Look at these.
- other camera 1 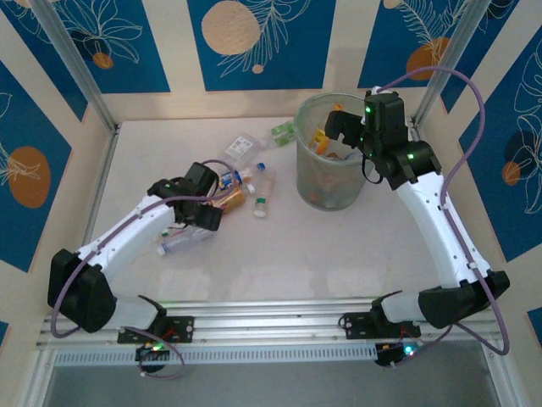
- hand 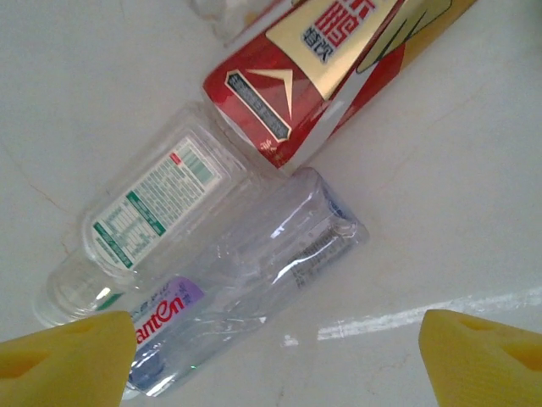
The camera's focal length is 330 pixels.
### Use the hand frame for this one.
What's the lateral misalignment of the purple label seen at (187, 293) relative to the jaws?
About 4.6cm left, I think.

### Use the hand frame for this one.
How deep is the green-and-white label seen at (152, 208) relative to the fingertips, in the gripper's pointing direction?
Around 7.7cm forward.

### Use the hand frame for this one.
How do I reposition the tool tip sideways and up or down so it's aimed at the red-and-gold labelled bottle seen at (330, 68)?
Move the gripper 2.2cm right and 6.3cm up.

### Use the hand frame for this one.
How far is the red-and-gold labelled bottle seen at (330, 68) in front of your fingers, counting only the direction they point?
7.7cm forward.

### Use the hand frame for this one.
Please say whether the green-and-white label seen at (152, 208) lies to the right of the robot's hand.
no

